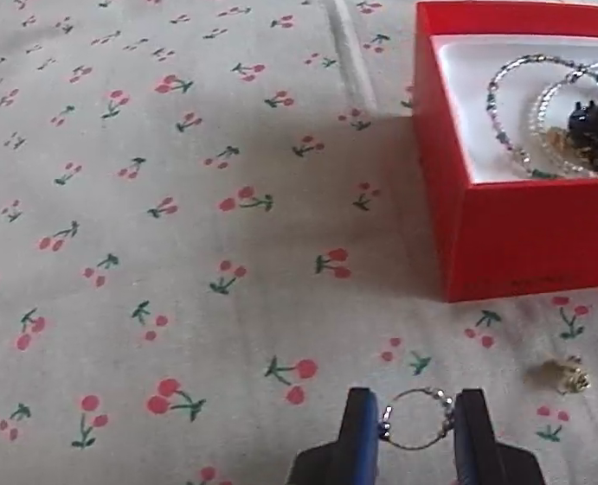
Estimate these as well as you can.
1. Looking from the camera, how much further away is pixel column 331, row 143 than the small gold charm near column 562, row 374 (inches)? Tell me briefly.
Approximately 2.6 inches.
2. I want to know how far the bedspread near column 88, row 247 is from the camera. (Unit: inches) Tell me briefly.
Somewhere near 7.5 inches.
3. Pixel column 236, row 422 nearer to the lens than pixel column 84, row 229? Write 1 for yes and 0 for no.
1
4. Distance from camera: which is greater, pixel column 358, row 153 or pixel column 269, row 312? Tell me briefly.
Pixel column 358, row 153, it's more distant.
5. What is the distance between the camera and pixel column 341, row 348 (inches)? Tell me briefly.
Roughly 6.0 inches from the viewpoint.
